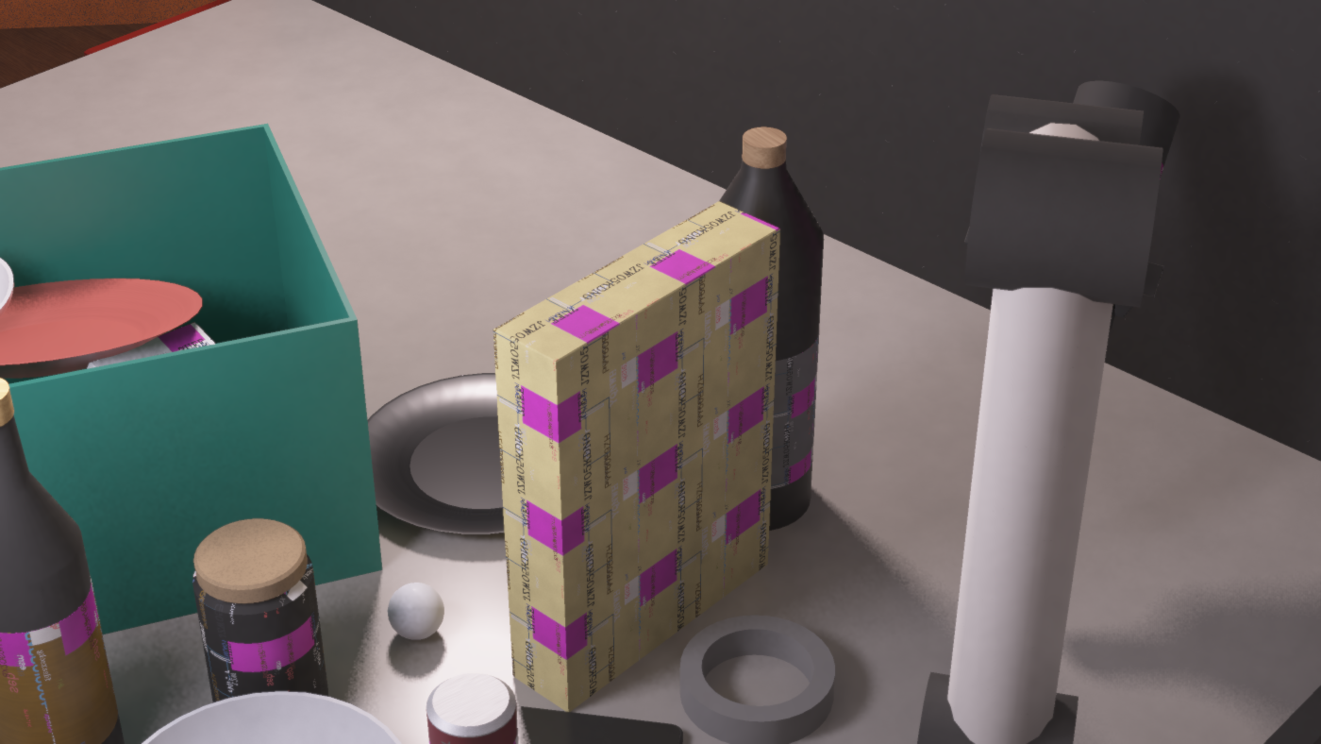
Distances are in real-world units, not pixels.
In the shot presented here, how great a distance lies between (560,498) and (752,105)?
0.711 meters

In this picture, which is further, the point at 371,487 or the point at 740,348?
the point at 371,487

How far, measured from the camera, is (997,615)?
1.143 meters

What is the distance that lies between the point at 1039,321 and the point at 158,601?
0.716 meters

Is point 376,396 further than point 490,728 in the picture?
Yes

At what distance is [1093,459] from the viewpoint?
163.4 centimetres

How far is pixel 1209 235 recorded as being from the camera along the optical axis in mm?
1615

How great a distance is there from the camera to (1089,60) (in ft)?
5.329

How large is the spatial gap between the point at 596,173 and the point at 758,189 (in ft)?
1.994

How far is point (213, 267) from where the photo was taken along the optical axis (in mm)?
1678

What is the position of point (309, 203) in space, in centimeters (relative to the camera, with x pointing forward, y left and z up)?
(196.5, 33.3, 16.0)

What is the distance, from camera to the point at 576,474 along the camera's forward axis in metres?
1.299

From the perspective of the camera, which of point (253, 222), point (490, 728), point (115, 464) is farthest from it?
point (253, 222)

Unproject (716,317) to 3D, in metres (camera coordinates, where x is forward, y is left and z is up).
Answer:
(1.349, -0.037, 0.035)

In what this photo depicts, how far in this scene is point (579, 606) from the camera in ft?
4.462

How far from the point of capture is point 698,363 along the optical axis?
4.443ft

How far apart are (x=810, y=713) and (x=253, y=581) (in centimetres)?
37.4
